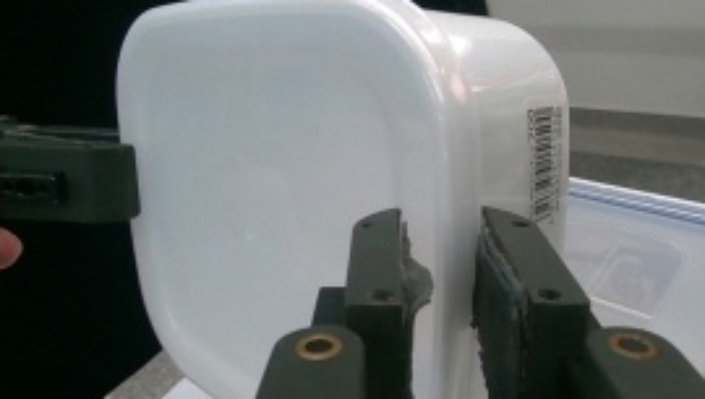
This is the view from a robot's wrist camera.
<question>Along the viewing direction, how far away is the spot at pixel <596, 178>?
[A] 74 centimetres
[B] 160 centimetres
[C] 34 centimetres
[D] 347 centimetres</question>
<answer>B</answer>
<question>Do you think the barcode label seen at <544, 157> or the spot at pixel <690, 329> is closer to the camera?
[A] the barcode label seen at <544, 157>
[B] the spot at pixel <690, 329></question>
<answer>A</answer>
<question>What's the z-distance of the spot at pixel <677, 335> from the camera?
[A] 17 centimetres
[B] 8 centimetres
[C] 36 centimetres
[D] 76 centimetres</question>
<answer>A</answer>
